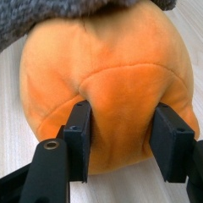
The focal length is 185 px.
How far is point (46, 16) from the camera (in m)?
0.091
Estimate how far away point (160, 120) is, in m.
0.082
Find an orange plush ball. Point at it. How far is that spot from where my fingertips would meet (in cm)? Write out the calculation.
Where the fingertips would meet: at (116, 112), depth ≈ 11.2 cm
Orange plush ball: at (109, 72), depth ≈ 8.0 cm
Forward = object depth − fingertip depth = 8.0 − 11.2 = -3.2 cm
Right of the fingertips ≈ -0.6 cm
Down from the fingertips ≈ -1.9 cm
Distance = √(forward² + right² + down²) = √((-3.2)² + (-0.6)² + (-1.9)²) = 3.8 cm
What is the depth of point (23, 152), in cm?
16.2
